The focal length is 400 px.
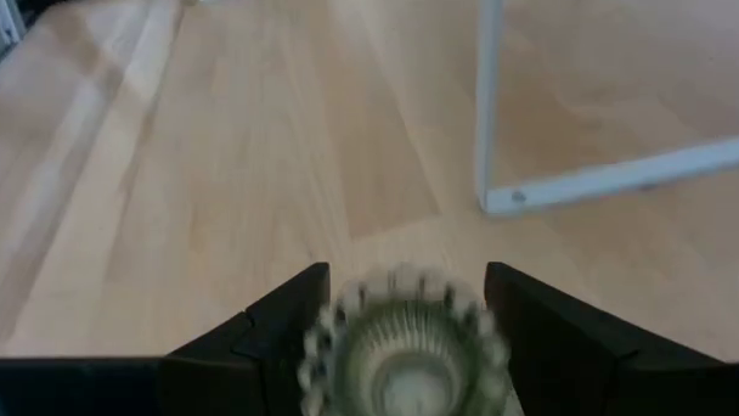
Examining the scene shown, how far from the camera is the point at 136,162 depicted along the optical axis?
28.5 centimetres

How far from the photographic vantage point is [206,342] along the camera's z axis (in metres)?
0.062

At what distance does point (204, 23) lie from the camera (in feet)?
1.400

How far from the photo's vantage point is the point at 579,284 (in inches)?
6.54

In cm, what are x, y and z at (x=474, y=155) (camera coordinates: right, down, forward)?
(6.1, -3.0, 22.6)

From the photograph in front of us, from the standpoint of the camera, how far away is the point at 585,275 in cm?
16.8

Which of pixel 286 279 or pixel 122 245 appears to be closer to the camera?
pixel 286 279

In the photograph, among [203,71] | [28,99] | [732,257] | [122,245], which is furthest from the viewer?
[28,99]

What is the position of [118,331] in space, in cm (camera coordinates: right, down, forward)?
(-12.8, 6.3, 19.6)

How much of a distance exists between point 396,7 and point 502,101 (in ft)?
0.562

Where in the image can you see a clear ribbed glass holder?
[402,355]

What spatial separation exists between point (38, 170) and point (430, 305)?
355 millimetres

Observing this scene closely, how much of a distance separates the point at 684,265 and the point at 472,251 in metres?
0.087

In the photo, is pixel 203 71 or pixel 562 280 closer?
pixel 562 280

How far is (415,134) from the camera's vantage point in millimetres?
247

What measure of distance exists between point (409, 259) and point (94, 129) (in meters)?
0.301

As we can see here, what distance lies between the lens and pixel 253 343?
6.2cm

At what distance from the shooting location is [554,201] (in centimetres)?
19.5
